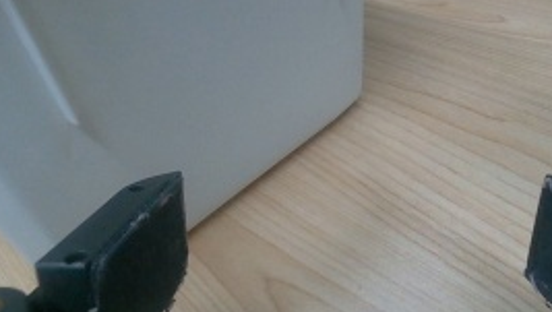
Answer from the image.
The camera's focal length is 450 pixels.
Work out how far the spot at pixel (340, 58) is from the camera's viewpoint.
a. 43 millimeters b. 90 millimeters c. 189 millimeters
c
Work out how far the box wall at (185, 54) is from the camera's viewpoint.
a. 330 millimeters b. 86 millimeters c. 211 millimeters d. 135 millimeters
d
Work out how far the spot at pixel (420, 46) is from the camera's viewpoint.
a. 121 millimeters b. 259 millimeters c. 56 millimeters
b
Work out how far the spot at pixel (288, 251) is from the camera's viewpoint.
a. 517 millimeters b. 288 millimeters c. 160 millimeters
c
Work out how far the spot at pixel (282, 27) is from the camera's viewpoint.
a. 283 millimeters b. 159 millimeters
b
Work out how far the spot at pixel (162, 220) is from the camera's viewpoint.
a. 148 millimeters b. 84 millimeters
b
Tell me how far into the scene the spot at pixel (371, 118) sits, measured from the camera.
a. 46 millimeters b. 99 millimeters c. 213 millimeters
c
How long would a straight line from the spot at pixel (340, 58) to the box wall at (185, 54) be?
a. 77 millimeters b. 28 millimeters c. 47 millimeters
a
